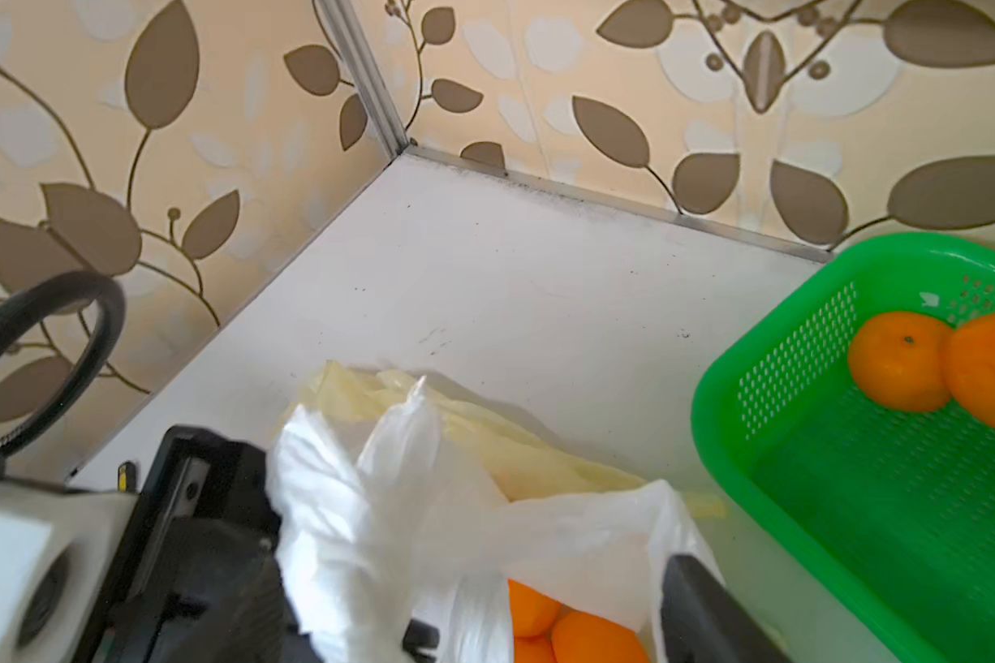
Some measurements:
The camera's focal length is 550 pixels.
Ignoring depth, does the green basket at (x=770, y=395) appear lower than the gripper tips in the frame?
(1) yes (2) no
(2)
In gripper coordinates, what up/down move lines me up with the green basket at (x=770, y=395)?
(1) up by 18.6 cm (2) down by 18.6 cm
(2)
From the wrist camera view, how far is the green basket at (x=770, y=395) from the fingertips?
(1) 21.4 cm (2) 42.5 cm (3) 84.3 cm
(2)
